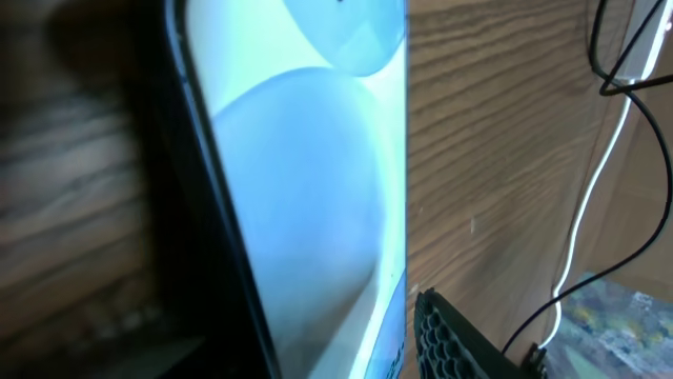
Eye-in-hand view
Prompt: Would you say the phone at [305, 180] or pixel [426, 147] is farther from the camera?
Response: pixel [426, 147]

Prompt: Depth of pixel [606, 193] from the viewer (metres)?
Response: 0.648 m

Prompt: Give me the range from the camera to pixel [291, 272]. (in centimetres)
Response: 7.2 cm

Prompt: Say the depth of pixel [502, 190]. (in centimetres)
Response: 20.9 cm

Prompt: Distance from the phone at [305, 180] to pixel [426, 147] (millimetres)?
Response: 75 mm

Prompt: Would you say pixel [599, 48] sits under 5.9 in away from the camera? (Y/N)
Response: N

